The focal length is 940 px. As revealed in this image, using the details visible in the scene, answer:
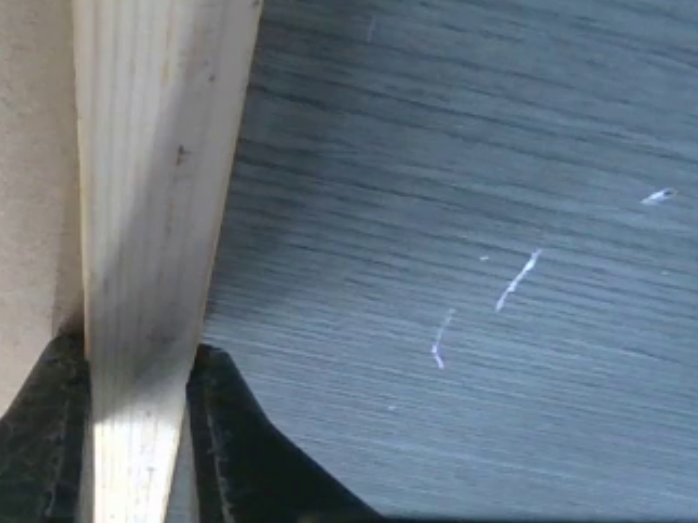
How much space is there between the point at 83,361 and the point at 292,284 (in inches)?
1.37

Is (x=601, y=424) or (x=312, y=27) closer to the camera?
(x=312, y=27)

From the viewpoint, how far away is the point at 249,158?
0.388ft

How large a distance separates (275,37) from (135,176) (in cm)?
2.2

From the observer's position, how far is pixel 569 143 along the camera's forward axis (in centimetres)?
11.7

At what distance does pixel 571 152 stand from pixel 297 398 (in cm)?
8.1

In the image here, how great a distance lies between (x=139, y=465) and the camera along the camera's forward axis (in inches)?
5.99

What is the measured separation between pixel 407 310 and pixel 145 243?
5.8 cm

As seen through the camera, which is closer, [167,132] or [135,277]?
[167,132]

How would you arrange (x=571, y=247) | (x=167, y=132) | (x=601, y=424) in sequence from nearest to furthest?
(x=167, y=132) → (x=571, y=247) → (x=601, y=424)

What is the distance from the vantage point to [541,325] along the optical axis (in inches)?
6.05

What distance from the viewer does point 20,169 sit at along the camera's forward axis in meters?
0.119

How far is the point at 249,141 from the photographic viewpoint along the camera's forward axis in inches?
4.55

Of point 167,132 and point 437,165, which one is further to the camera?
point 437,165

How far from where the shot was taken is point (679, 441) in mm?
191

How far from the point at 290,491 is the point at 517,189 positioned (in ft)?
0.179

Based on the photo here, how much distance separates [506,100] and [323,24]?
0.024 meters

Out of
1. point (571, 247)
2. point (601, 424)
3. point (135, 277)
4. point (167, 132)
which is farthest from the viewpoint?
point (601, 424)

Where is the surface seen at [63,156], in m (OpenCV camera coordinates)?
(-0.037, -0.014, 0.117)

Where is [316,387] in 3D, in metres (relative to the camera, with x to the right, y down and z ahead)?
(-0.007, 0.023, 0.175)

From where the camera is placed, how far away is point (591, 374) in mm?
168

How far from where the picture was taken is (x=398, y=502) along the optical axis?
227mm

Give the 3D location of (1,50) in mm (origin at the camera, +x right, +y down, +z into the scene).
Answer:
(-39, -24, 101)
